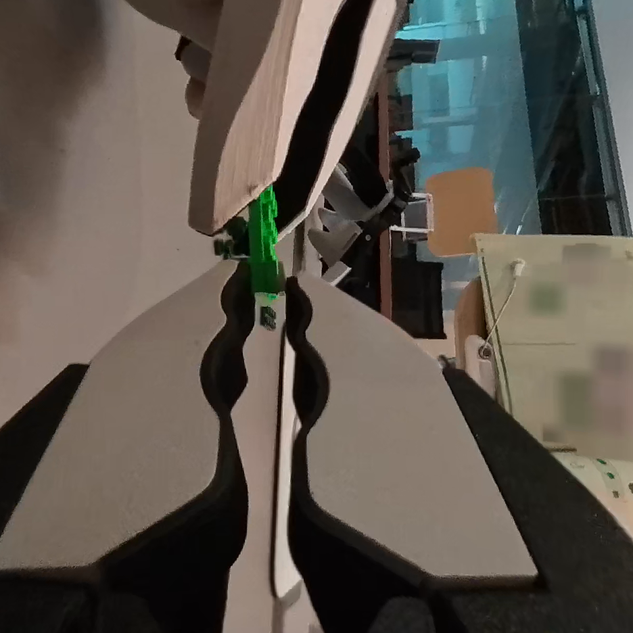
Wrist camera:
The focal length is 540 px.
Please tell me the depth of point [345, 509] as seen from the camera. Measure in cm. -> ~7.1 cm
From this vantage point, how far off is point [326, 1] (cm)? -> ~11.9 cm
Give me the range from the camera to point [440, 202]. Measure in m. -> ~2.062 m
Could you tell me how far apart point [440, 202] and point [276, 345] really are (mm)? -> ~1744 mm
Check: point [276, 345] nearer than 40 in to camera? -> Yes
